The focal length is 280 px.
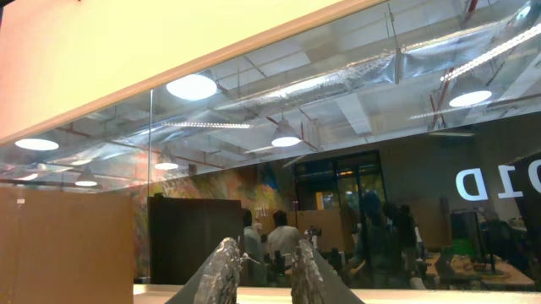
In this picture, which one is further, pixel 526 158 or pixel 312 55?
pixel 312 55

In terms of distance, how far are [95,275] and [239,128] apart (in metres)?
0.82

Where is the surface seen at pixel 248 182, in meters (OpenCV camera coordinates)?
(-0.079, 0.130, 1.127)

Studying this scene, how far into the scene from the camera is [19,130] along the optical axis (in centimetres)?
171.6

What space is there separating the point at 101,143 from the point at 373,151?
5.381 feet

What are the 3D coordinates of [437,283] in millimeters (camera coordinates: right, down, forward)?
(445, 348, 714)

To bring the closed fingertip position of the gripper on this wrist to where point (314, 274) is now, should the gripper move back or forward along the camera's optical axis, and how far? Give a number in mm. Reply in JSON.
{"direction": "back", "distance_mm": 28}

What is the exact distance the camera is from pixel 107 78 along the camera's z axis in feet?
4.41

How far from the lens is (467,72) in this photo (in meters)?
0.90

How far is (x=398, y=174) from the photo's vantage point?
842mm

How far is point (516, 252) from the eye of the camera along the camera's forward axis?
65.8 cm

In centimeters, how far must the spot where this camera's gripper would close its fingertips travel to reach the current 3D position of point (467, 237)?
82.5

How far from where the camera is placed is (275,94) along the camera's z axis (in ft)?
3.97

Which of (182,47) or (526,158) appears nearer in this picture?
(526,158)

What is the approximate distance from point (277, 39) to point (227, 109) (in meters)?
0.49

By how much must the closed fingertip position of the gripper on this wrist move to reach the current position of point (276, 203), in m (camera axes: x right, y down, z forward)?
(0.033, 0.163, 0.950)

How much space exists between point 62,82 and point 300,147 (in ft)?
4.59

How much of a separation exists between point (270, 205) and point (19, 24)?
2069 millimetres

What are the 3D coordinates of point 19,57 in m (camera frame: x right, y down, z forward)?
(-1.619, -0.607, 1.767)

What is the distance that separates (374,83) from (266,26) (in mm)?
452

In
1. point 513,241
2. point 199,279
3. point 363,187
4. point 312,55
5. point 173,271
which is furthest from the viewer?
point 173,271

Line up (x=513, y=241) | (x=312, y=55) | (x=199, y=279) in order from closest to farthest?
(x=199, y=279) < (x=513, y=241) < (x=312, y=55)

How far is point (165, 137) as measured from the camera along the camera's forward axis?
1511 mm

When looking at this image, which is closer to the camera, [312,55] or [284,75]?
[312,55]

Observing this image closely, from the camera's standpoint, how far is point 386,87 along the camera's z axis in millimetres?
1024

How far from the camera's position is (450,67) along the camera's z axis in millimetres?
920

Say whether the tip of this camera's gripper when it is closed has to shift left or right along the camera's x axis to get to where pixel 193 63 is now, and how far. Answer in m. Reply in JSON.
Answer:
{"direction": "left", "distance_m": 0.303}
